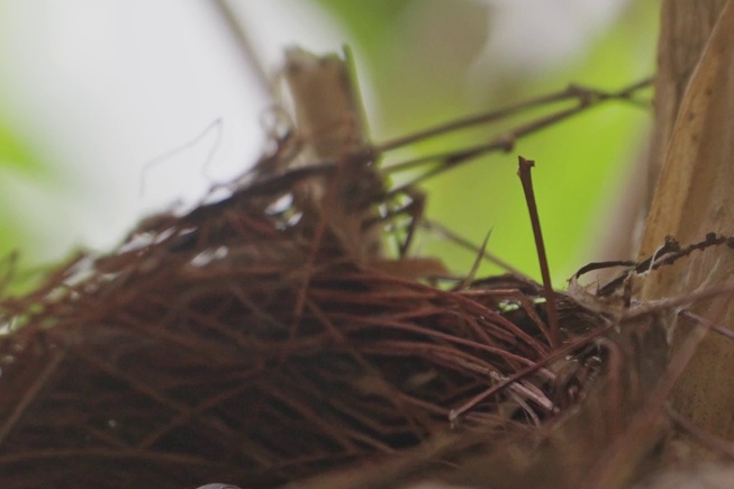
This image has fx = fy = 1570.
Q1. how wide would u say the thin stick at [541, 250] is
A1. Roughly 0.1 cm.

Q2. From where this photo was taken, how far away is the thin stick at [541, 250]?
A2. Roughly 17.9 cm.

